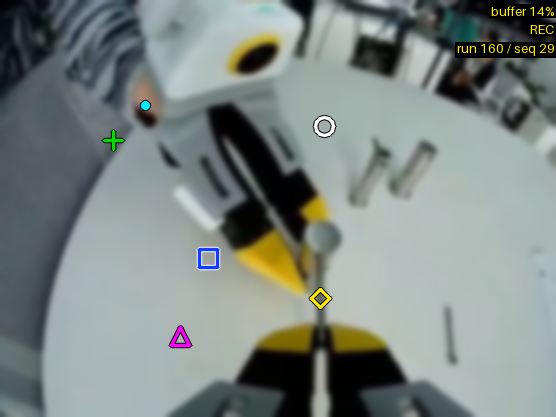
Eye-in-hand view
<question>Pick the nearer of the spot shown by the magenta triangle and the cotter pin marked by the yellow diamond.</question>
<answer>cotter pin marked by the yellow diamond</answer>
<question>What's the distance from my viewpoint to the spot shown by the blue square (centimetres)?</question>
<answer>17.8</answer>
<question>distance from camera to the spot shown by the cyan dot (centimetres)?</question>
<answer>12.7</answer>
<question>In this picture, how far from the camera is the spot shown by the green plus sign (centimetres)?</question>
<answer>25.7</answer>
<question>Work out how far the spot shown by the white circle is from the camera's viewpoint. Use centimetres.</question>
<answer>29.4</answer>
